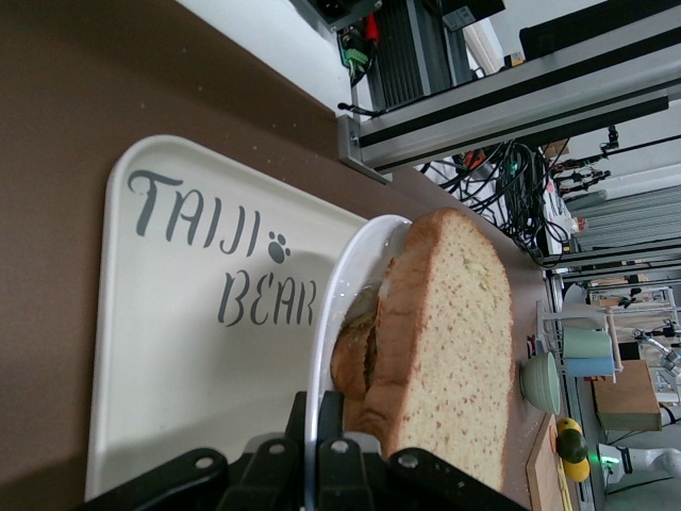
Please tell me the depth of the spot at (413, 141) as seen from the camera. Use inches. Around 12.7 inches.
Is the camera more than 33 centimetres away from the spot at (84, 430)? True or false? False.
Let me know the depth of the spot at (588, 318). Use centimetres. That's 100.7 centimetres.
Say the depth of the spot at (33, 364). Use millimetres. Approximately 141 millimetres.
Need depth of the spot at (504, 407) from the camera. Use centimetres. 22.0 centimetres, roughly.
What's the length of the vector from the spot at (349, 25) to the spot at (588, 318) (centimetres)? approx 94.1 centimetres
